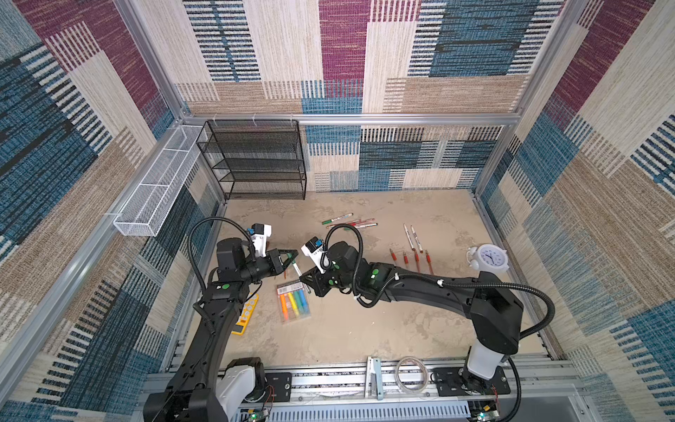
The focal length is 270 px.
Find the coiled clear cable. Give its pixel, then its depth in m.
(414, 358), 0.779 m
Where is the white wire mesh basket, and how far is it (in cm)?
(146, 210), 71.9 cm
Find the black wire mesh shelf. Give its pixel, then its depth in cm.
(250, 159), 111.3 cm
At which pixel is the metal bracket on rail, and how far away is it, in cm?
(373, 384), 73.3 cm
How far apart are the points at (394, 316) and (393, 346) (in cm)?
9.4
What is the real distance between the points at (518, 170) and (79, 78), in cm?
129.9
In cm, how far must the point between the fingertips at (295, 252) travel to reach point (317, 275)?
13.4
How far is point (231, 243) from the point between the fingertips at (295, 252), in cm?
20.2
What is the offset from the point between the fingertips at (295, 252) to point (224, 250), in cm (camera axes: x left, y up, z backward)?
12.7, 2.6, 18.7
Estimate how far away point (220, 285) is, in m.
0.589
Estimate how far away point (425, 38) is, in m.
0.777
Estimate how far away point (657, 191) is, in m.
0.551
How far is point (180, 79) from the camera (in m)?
0.856
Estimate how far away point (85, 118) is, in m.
0.599
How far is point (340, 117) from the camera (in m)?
0.977
